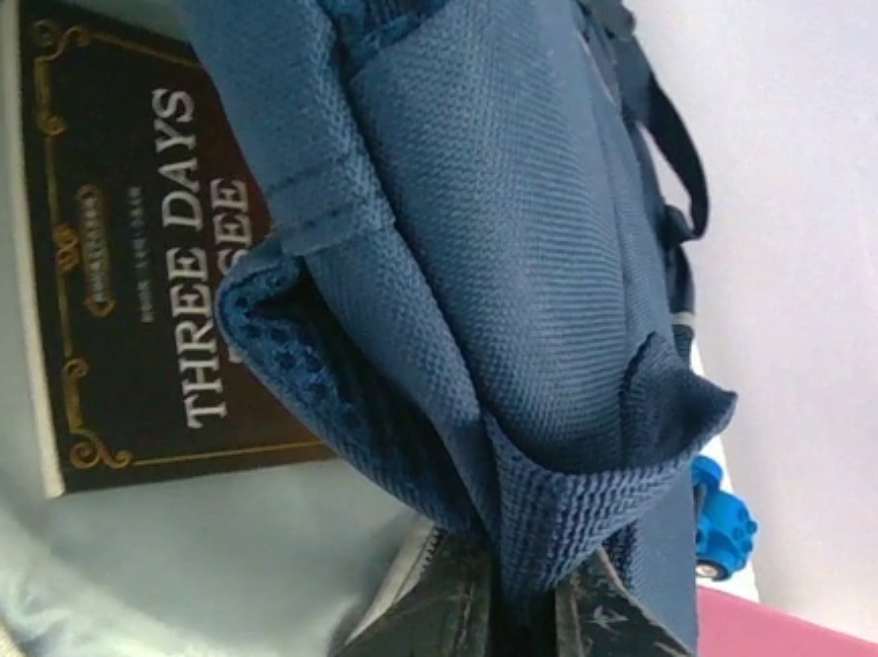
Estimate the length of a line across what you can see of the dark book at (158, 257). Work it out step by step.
Actual size: about 14.0 cm
Edge pixels: (126, 23), (189, 477)
Size in pixels = sqrt((189 - 126)^2 + (477 - 23)^2) = 458 px
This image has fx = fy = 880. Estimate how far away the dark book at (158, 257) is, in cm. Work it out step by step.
Depth = focal length * actual size / size in pixels = 880 * 14.0 / 458 = 26.9 cm
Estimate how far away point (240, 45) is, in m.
0.094
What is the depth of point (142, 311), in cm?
26.8
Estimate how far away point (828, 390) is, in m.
0.664
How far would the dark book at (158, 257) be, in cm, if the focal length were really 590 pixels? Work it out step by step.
Depth = focal length * actual size / size in pixels = 590 * 14.0 / 458 = 18.0 cm
